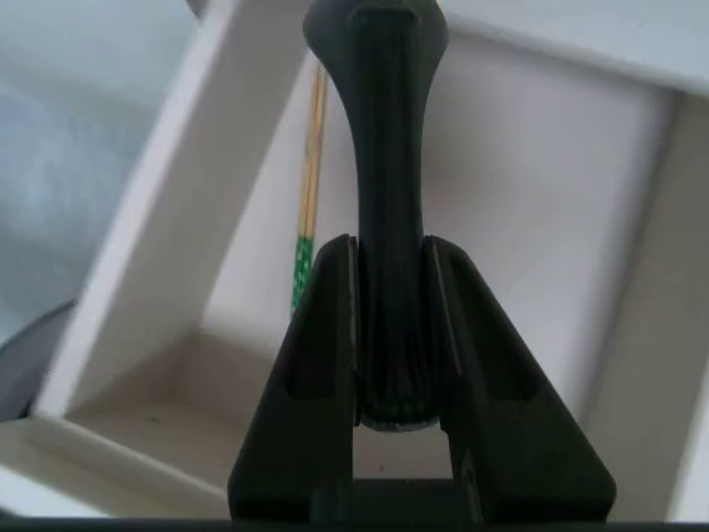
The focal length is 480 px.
So how far is the surface at x=587, y=314 from the chopsticks near x=307, y=192?
25.8 cm
How far is the chopsticks near x=307, y=192 from me, looking through this camera?
44.2 cm
I need to know: is the surface at x=285, y=138 nearer the camera than the surface at x=76, y=501 is?
nope
